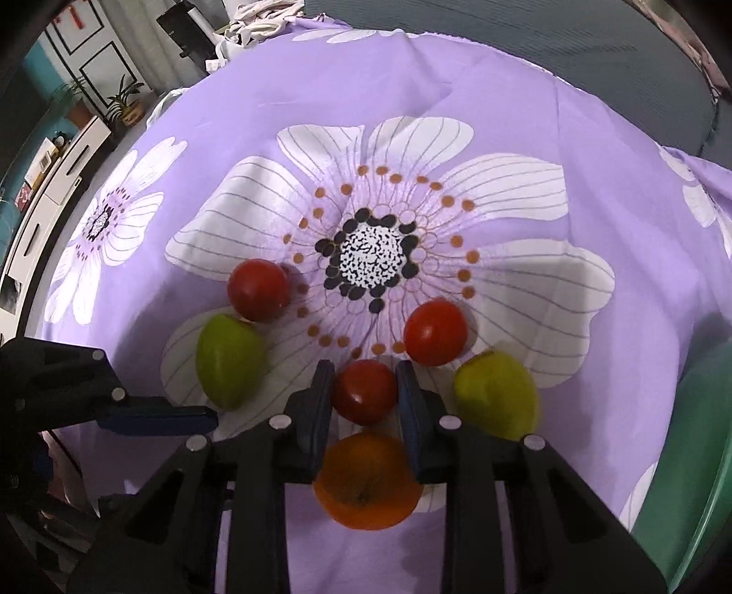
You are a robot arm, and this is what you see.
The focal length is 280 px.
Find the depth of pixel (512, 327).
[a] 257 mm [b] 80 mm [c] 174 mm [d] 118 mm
[d] 118 mm
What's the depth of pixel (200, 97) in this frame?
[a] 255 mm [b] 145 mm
[a] 255 mm
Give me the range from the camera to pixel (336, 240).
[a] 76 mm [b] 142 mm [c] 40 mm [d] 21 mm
[b] 142 mm
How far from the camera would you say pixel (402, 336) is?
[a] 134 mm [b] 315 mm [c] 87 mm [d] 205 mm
[a] 134 mm
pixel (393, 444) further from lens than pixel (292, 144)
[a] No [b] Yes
[a] No
